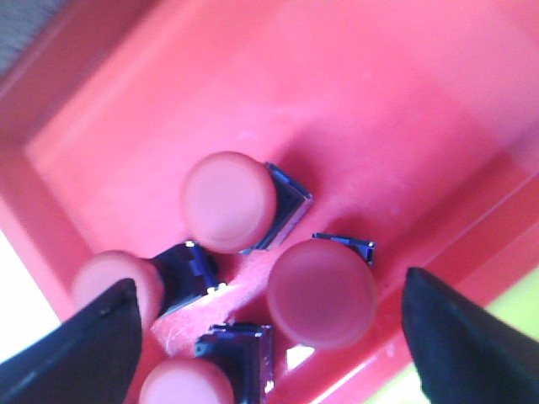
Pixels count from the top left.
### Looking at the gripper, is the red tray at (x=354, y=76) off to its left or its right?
right

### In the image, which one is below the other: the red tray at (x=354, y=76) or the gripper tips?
the gripper tips

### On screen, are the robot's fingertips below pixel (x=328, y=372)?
no

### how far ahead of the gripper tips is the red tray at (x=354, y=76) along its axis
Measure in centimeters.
13.6

